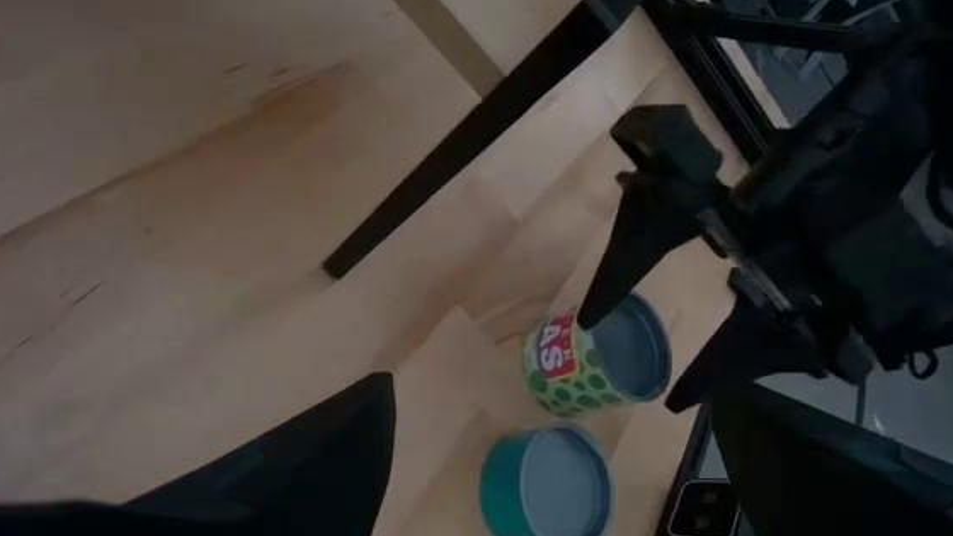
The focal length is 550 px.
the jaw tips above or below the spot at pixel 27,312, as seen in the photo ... Below.
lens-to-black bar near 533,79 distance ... 6 in.
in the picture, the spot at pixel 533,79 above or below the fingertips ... Above.
